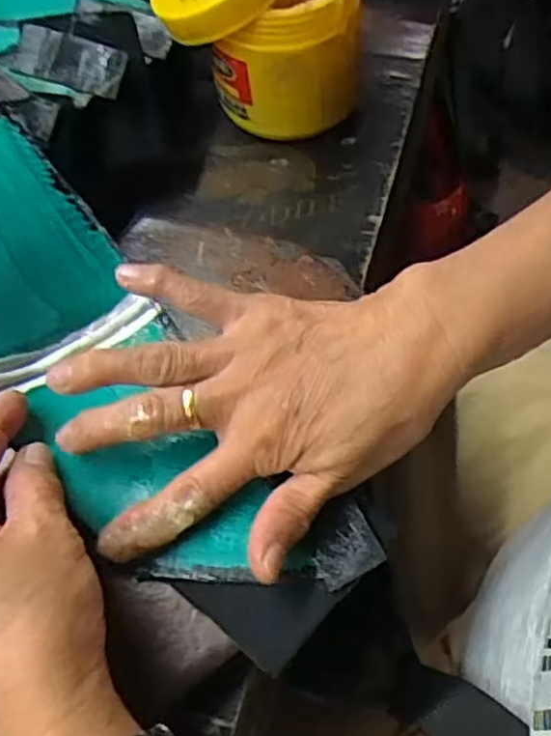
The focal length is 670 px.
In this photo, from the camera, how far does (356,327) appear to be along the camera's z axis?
28.5 cm

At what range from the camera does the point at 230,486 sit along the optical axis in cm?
28.6

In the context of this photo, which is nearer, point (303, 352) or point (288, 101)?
point (303, 352)

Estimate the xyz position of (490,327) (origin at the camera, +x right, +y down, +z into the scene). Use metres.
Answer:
(0.090, -0.016, 0.272)

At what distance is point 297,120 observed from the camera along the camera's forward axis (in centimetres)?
44.4

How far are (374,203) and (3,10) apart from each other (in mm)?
304

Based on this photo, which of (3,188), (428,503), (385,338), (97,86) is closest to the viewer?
(385,338)

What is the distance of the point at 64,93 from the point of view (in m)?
0.416

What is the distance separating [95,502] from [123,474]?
0.017m

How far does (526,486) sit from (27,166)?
0.339 metres

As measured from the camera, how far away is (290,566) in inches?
11.19

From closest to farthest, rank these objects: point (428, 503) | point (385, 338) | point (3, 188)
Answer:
point (385, 338) → point (3, 188) → point (428, 503)

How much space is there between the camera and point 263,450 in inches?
11.02

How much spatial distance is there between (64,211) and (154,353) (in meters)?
0.102

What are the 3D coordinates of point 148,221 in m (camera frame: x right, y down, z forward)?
(-0.071, -0.083, 0.414)

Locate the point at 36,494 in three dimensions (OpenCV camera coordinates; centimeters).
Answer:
(-9.2, 5.1, 27.6)

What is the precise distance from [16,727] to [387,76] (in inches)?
17.77

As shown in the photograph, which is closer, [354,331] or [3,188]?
[354,331]

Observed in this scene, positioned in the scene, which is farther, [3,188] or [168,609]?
[3,188]

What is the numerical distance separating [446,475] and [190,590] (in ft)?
0.750

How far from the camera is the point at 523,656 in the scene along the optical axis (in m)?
0.295

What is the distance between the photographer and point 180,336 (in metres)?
0.354

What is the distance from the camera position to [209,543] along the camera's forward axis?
29.4cm
